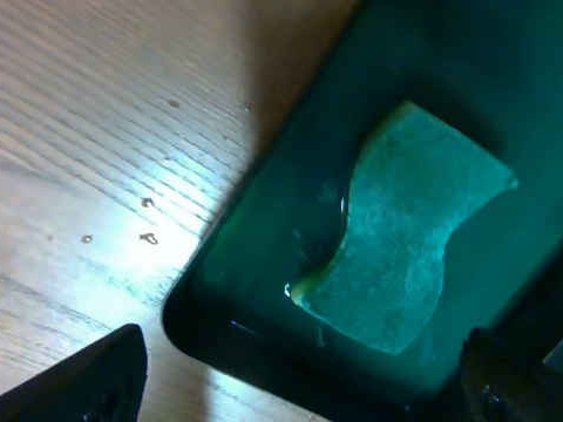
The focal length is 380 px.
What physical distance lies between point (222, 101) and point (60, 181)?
92 mm

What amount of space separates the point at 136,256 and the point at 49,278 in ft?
0.162

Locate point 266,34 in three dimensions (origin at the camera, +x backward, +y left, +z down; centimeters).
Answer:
(-18.0, 0.7, -8.3)

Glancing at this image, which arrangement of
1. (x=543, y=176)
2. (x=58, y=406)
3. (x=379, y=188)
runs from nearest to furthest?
1. (x=58, y=406)
2. (x=379, y=188)
3. (x=543, y=176)

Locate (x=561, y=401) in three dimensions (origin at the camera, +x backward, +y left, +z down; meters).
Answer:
(-0.058, -0.045, 0.031)

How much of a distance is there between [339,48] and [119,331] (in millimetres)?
155

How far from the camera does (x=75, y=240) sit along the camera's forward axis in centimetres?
20.8

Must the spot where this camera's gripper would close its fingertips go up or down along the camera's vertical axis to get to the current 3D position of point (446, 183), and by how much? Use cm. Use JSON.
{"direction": "up", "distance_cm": 4.7}

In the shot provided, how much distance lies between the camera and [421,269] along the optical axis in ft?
0.620

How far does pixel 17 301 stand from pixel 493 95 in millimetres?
280

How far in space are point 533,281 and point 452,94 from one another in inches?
4.86

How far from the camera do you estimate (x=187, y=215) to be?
0.676 feet

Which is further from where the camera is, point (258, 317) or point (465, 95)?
point (258, 317)

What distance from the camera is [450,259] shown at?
0.216m

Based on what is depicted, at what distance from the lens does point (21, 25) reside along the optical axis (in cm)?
17.6

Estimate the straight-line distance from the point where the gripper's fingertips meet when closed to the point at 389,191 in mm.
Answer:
104

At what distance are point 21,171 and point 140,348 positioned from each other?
148mm

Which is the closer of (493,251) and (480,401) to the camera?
(480,401)

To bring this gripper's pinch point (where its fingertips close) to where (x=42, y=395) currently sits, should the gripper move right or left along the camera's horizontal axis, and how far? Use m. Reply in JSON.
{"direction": "left", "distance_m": 0.043}

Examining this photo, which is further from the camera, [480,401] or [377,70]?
[377,70]

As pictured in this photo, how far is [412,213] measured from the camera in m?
0.180

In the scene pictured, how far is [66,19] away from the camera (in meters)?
0.176

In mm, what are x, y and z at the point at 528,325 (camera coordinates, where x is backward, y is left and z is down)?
(-209, -142, 66)

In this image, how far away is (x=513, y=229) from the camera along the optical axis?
0.694 ft

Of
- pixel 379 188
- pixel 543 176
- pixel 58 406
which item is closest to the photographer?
pixel 58 406

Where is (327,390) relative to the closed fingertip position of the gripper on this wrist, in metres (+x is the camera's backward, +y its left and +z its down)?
(-0.132, -0.023, 0.074)

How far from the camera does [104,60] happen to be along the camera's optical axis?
18.2 centimetres
